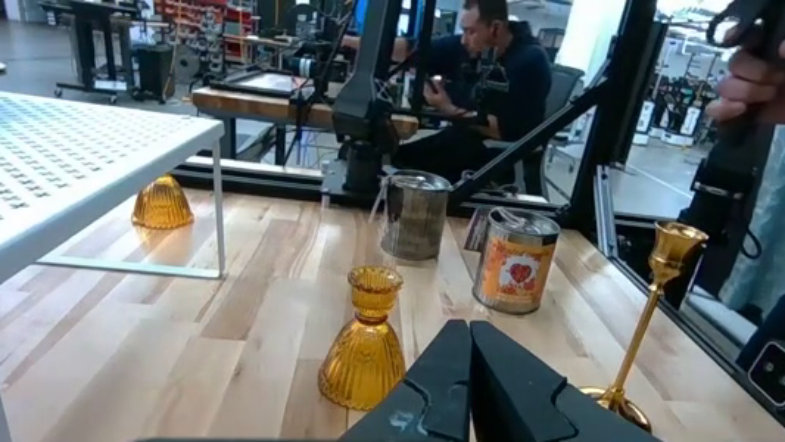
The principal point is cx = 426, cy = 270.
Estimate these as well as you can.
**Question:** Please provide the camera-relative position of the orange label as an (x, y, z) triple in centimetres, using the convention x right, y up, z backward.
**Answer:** (9.2, 0.6, -48.8)

